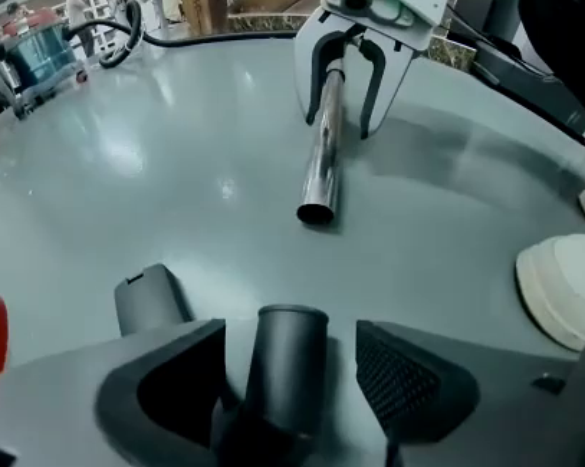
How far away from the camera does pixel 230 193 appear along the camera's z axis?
0.700 ft

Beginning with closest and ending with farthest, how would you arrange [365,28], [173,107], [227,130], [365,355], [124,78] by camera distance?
[365,355]
[365,28]
[227,130]
[173,107]
[124,78]

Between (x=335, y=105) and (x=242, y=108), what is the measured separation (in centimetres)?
15.5

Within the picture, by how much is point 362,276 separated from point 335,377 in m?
0.08

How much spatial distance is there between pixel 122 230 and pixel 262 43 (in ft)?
2.96

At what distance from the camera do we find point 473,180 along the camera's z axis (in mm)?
236

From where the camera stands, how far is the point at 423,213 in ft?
0.67

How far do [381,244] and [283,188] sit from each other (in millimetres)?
109

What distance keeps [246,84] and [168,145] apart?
0.24m

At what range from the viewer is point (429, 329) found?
0.14 m

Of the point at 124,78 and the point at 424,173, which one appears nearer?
the point at 424,173

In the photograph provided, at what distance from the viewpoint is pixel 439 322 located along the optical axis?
143 mm

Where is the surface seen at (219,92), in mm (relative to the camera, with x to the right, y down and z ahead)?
(-147, -281, 370)

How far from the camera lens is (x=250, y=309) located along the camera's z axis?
15.1cm

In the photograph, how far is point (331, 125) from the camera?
0.799ft

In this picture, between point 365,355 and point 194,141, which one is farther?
point 194,141

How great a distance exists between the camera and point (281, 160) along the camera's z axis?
0.800 ft

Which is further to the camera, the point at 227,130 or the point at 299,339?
the point at 227,130

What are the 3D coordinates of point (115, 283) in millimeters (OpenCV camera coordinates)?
(-153, 46, 155)

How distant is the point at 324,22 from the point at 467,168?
0.26 m

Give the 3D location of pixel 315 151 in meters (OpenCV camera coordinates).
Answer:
(0.024, -0.086, 0.217)

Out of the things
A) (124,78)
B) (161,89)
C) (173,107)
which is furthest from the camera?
(124,78)

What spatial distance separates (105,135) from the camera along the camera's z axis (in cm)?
29.8
